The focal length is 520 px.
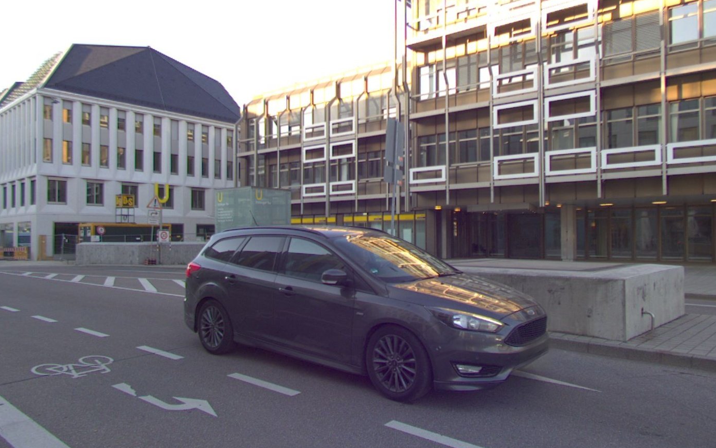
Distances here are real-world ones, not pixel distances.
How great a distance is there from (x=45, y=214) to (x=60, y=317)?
37.1m

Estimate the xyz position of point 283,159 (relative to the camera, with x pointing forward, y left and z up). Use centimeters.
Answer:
(4009, 579, 487)

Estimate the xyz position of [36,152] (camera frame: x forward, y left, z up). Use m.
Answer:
(40.58, 25.40, 5.50)

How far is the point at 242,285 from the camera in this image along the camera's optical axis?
5.58 m

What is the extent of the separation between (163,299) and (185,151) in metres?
41.5

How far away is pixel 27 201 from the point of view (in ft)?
137

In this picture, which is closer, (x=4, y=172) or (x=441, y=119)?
(x=441, y=119)

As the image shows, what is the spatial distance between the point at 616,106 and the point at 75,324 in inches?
916

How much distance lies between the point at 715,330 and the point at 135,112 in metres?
47.6

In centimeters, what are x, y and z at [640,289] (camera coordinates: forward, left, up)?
(618, -337, -76)

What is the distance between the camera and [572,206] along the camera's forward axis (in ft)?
89.8

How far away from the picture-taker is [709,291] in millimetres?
13410

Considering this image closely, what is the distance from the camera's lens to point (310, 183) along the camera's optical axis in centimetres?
4539

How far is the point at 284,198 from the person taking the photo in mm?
28979

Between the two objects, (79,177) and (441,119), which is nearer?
(441,119)

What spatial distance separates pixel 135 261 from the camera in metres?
26.5

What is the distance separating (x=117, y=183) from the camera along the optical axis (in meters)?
44.8

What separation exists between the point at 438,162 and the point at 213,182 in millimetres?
29910

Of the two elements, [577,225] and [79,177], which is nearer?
[577,225]

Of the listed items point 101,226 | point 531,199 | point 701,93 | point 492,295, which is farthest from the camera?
point 101,226

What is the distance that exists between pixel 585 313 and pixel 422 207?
77.1 feet

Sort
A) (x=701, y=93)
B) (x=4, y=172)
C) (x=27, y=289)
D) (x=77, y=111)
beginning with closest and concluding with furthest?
(x=27, y=289), (x=701, y=93), (x=77, y=111), (x=4, y=172)

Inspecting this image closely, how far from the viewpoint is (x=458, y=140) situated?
2837 centimetres
